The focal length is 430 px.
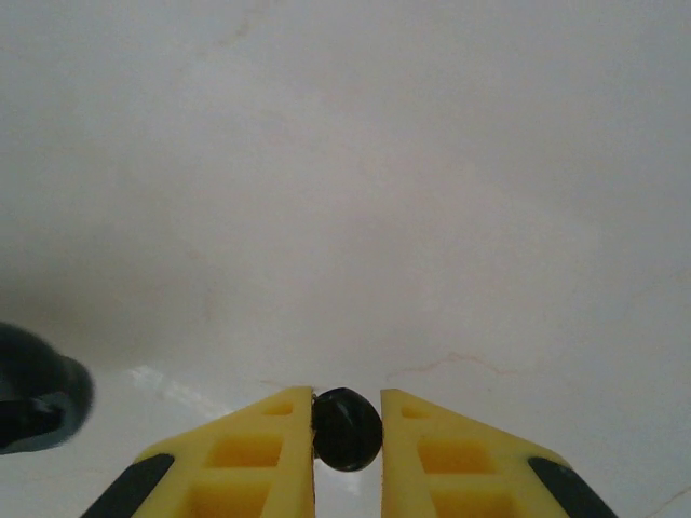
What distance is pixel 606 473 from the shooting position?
0.179 meters

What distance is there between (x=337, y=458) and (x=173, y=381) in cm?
12.4

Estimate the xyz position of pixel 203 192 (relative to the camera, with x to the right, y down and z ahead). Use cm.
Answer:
(-6.0, -2.8, 18.1)

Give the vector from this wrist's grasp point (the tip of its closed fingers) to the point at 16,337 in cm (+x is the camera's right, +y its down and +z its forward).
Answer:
(-8.2, -1.4, 0.9)

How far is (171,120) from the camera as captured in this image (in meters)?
0.180

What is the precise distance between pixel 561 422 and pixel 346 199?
0.132 meters

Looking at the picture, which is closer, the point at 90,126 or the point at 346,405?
the point at 346,405

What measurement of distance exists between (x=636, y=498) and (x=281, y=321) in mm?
169

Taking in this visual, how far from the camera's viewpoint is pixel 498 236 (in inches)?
6.94

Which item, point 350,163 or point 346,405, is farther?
point 350,163

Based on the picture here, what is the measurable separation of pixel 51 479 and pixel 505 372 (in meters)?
0.209

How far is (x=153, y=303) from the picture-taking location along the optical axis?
7.28 inches

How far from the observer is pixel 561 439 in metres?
0.179

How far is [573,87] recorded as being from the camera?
0.172 metres

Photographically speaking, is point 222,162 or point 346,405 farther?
point 222,162

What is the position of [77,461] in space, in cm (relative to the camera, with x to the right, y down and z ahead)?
(-12.1, 9.2, 19.0)

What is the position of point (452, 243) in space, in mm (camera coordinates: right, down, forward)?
(46, -7, 177)

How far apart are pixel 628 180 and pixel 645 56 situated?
50 millimetres

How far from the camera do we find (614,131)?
6.77 inches

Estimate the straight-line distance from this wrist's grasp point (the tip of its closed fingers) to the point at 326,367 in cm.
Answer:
9.0

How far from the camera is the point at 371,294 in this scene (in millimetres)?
180

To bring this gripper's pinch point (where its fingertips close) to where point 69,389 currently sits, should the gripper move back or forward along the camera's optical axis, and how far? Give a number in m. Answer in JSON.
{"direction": "forward", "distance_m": 0.019}

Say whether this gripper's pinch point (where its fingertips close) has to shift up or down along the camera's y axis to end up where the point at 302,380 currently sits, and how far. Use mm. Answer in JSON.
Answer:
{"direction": "down", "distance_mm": 19}

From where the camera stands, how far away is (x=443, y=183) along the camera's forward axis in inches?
6.94

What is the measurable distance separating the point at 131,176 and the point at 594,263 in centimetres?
20.0
